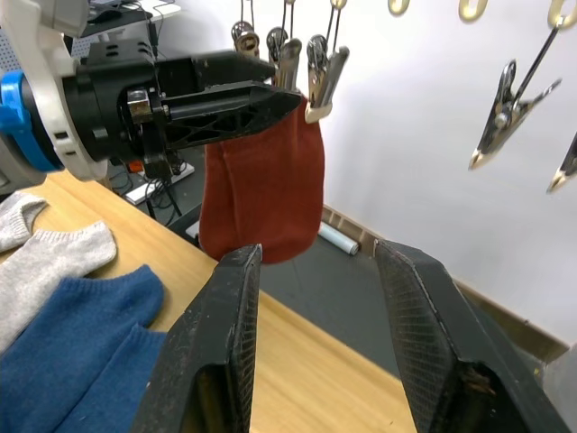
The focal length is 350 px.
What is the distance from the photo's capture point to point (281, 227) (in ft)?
1.151

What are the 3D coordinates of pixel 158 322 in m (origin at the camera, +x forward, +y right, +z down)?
(0.314, -0.120, 0.097)

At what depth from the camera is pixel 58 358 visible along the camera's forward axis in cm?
27.4

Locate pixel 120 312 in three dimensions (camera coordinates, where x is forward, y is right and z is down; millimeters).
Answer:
(307, -151, 86)

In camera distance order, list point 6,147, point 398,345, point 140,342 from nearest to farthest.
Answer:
point 398,345
point 6,147
point 140,342

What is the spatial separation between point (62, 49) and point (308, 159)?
0.199 meters

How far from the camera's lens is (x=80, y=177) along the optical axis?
17.9 cm

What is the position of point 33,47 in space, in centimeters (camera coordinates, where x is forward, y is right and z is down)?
(14.8, -11.1, -7.2)

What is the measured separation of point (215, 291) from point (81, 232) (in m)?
0.364

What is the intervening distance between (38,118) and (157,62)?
0.214ft

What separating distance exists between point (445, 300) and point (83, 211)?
17.20 inches

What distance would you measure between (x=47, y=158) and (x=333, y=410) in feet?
0.855

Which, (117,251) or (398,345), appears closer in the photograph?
(398,345)

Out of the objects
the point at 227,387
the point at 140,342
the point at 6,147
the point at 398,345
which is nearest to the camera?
the point at 227,387

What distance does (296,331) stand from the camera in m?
0.320

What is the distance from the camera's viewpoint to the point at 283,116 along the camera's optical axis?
20.4 cm

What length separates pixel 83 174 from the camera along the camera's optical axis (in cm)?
17.8

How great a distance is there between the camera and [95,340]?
0.287 meters

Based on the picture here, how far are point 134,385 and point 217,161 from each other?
0.614ft

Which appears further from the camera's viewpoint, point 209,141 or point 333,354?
point 333,354

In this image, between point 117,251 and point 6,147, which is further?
point 117,251

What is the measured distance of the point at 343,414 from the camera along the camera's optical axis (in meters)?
0.273

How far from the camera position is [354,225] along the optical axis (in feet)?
3.774
